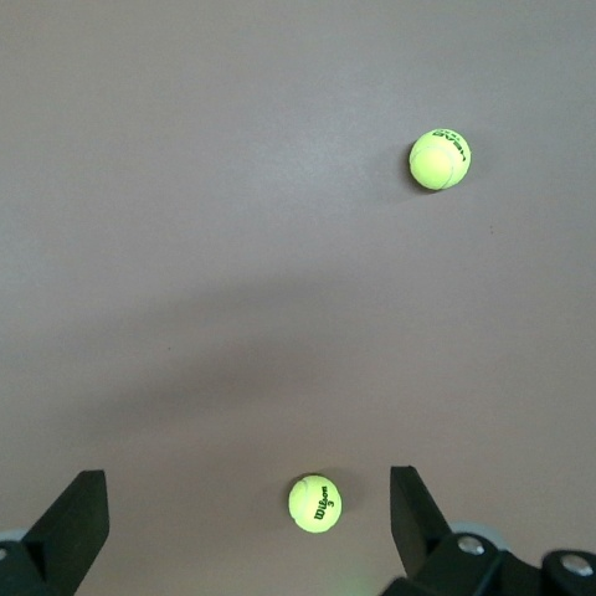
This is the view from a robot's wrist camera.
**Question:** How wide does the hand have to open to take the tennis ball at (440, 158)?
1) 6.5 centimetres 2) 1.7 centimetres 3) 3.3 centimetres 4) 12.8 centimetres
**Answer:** 1

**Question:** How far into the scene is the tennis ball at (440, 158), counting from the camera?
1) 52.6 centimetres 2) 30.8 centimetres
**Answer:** 1

